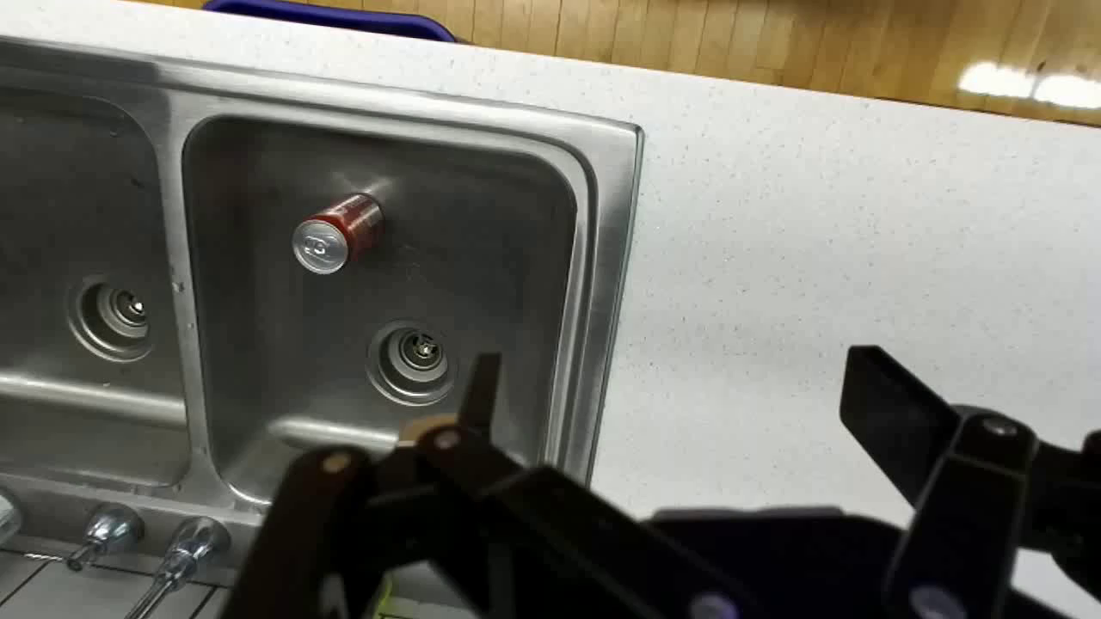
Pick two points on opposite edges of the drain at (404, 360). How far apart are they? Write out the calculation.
Physical size ≈ 11.2 cm
Endpoints: (376, 333), (442, 398)
Size in pixels = √((442 − 376)² + (398 − 333)²) = 93 px
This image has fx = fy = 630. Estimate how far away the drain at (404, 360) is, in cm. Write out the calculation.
Depth = focal length × physical size ÷ size in pixels = 630 × 11.2 ÷ 93 = 75.9 cm
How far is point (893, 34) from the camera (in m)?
1.243
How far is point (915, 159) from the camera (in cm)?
50.0
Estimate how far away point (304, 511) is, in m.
0.095
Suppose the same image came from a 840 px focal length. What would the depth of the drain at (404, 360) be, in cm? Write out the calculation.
Depth = focal length × physical size ÷ size in pixels = 840 × 11.2 ÷ 93 = 101.2 cm
